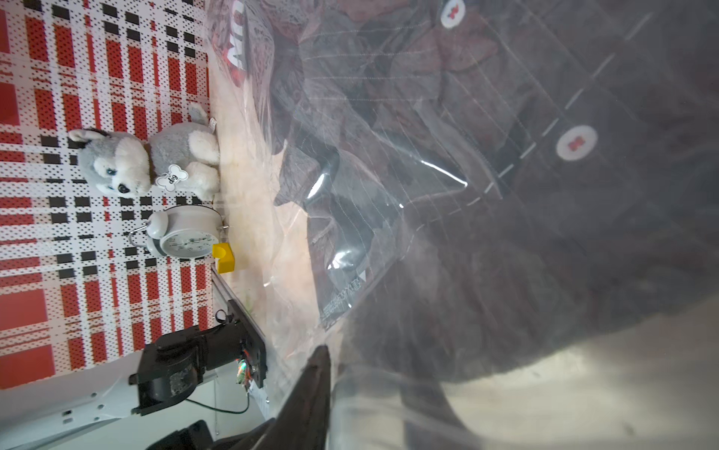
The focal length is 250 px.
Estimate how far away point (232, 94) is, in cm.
45.9
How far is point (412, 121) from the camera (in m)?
0.12
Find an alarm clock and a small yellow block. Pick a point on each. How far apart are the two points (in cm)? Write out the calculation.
Alarm clock: pixel (183, 228), depth ≈ 48.2 cm
Small yellow block: pixel (223, 254), depth ≈ 52.6 cm
Offset in the image plane ≈ 7.3 cm
Depth offset = 52.6 − 48.2 = 4.4 cm
Total distance = √(offset in the image plane² + depth offset²) = √(7.3² + 4.4²) = 8.5 cm
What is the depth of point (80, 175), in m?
0.52
